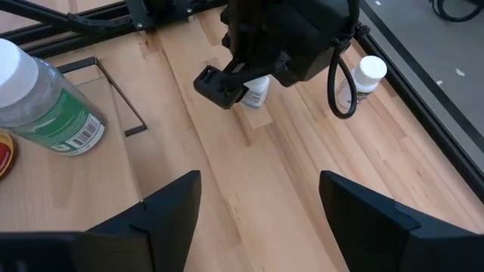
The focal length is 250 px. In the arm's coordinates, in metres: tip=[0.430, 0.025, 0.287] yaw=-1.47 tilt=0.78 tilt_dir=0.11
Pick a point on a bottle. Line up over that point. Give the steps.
Bottle: at (49, 114)
Going straight down, the gripper lands at: (249, 227)
Offset right in the image ≈ -0.166 m
Offset up in the image ≈ 0.068 m
Image right, in the arm's axes = (cos(yaw), sin(yaw)) = (cos(-1.47), sin(-1.47)) = (0.101, -0.995)
Image up, in the arm's axes = (-sin(yaw), cos(yaw)) = (0.995, 0.101)
Move = offset right * image right + offset up * image up = -0.166 * (0.101, -0.995) + 0.068 * (0.995, 0.101) = (0.051, 0.172) m
Target = tip + move = (0.430, 0.025) + (0.051, 0.172) = (0.481, 0.197) m
Length of the move = sqrt(0.051^2 + 0.172^2) = 0.179 m
Lined up before moving (within 0.02 m)? 0.179 >= 0.02, so no
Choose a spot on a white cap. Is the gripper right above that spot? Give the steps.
White cap: at (370, 70)
Going straight down, the gripper lands at: (249, 227)
Offset right in the image ≈ 0.192 m
Offset up in the image ≈ 0.227 m
Image right, in the arm's axes = (cos(yaw), sin(yaw)) = (cos(-1.47), sin(-1.47)) = (0.101, -0.995)
Image up, in the arm's axes = (-sin(yaw), cos(yaw)) = (0.995, 0.101)
Move = offset right * image right + offset up * image up = 0.192 * (0.101, -0.995) + 0.227 * (0.995, 0.101) = (0.245, -0.168) m
Target = tip + move = (0.430, 0.025) + (0.245, -0.168) = (0.675, -0.143) m
Length of the move = sqrt(0.245^2 + (-0.168)^2) = 0.297 m
Lined up (within 0.02 m)? 0.297 >= 0.02, so no
